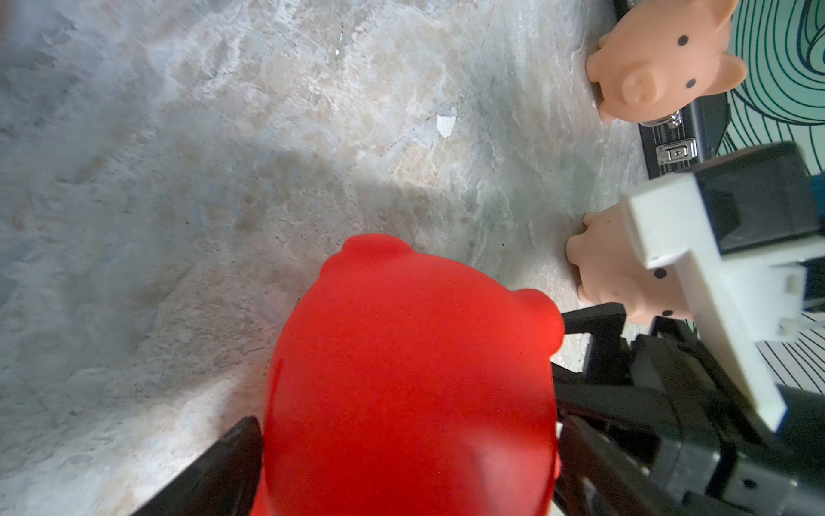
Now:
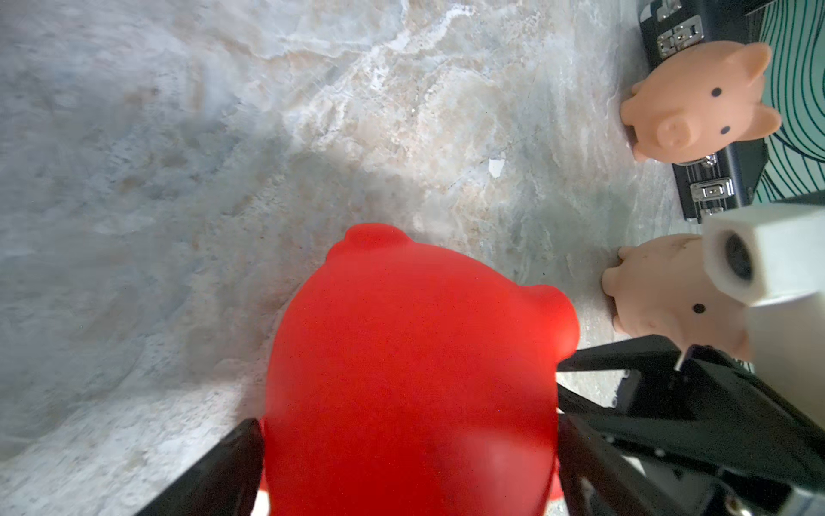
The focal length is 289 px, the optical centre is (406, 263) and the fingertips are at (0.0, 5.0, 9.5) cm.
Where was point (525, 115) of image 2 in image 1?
[479, 65]
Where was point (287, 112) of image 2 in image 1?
[153, 46]
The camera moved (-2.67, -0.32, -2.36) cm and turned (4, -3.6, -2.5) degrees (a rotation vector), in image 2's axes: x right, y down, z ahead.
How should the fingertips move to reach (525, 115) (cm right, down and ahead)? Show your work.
Match in image 1: (479, 65)
Lens distortion: small
Corrected for the turn = (479, 65) rotated by (-4, 3.6, 2.5) degrees = (503, 94)
Parallax in x = 503 - 525 = -22 px
Pixels from centre = 503 - 406 = 97 px
Depth = (focal length · move right - pixels from centre · move ahead) / parallax = (289 · (-2.67) - 97 · (-2.36)) / (-22) = (-771.63 - (-228.92)) / (-22) = -542.71 / (-22) = 24.7 cm
Right of the camera ≈ 10.2 cm
Down from the camera ≈ -11.9 cm
From the fingertips = (right, down, depth) - fingertips = (10.2, -11.9, 24.7) - (0.0, 5.0, 9.5) = (10.2, -16.9, 15.2) cm
Between the fingers? no
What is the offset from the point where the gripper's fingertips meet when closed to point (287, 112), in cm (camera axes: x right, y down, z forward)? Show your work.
Match in image 1: (153, 46)
Lens distortion: small
Corrected for the turn = (153, 46) rotated by (-4, 3.6, 2.5) degrees = (202, 76)
Parallax in x = 202 - 287 = -85 px
Pixels from centre = 202 - 406 = -204 px
Depth = (focal length · move right - pixels from centre · move ahead) / parallax = (289 · (-2.67) - (-204) · (-2.36)) / (-85) = (-771.63 - 481.44) / (-85) = -1253.07 / (-85) = 14.7 cm
Right of the camera ≈ -6.1 cm
Down from the camera ≈ -7.2 cm
From the fingertips = (right, down, depth) - fingertips = (-6.1, -7.2, 14.7) - (0.0, 5.0, 9.5) = (-6.1, -12.2, 5.2) cm
Between the fingers? no
